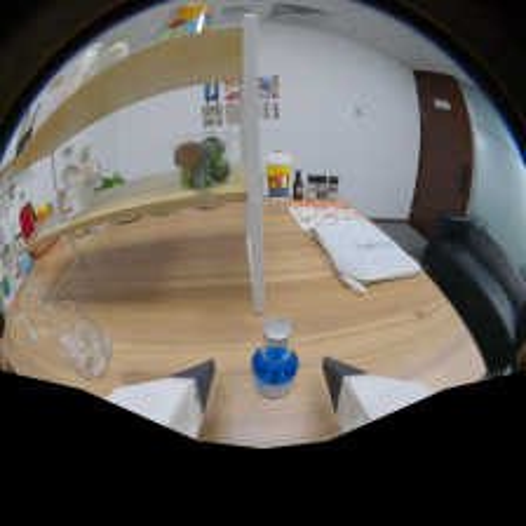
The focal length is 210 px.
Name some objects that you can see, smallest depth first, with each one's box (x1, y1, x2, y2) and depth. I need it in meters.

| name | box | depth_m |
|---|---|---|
| blue liquid bottle | [251, 317, 298, 399] | 0.144 |
| wooden shelf | [21, 164, 247, 254] | 0.186 |
| orange patterned placemat | [286, 202, 364, 230] | 0.538 |
| yellow wipes canister | [265, 150, 294, 200] | 0.550 |
| spice jar | [317, 176, 329, 200] | 0.622 |

